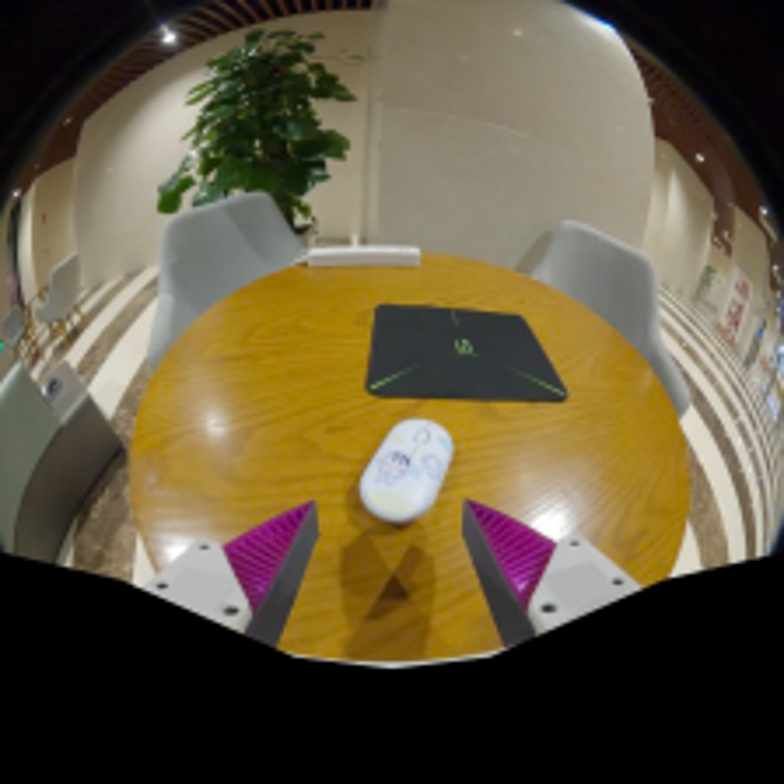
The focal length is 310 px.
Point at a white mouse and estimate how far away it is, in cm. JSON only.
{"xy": [407, 474], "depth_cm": 23.6}
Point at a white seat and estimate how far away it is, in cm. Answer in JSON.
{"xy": [211, 250], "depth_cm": 90.0}
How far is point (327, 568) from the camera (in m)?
0.197
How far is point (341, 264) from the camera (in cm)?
59.7
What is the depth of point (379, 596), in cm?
18.4
